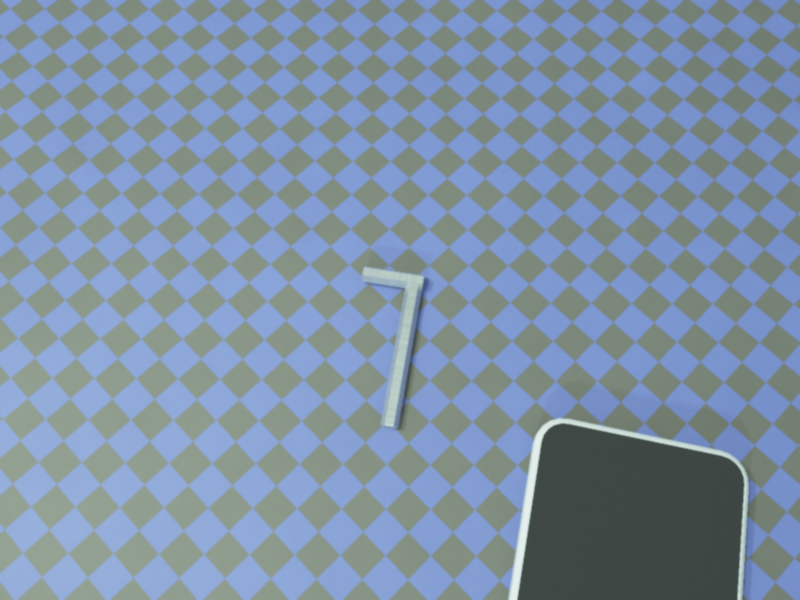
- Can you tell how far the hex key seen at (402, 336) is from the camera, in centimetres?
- The distance from the camera to the hex key seen at (402, 336) comes out to 31.1 cm.
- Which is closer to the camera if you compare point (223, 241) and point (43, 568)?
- Of point (223, 241) and point (43, 568), the one in front from the camera's view is point (43, 568).
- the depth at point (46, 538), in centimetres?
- Relative to the camera, point (46, 538) sits at a depth of 29.0 cm.
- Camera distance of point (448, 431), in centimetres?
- From the lens, point (448, 431) is about 30.3 cm away.
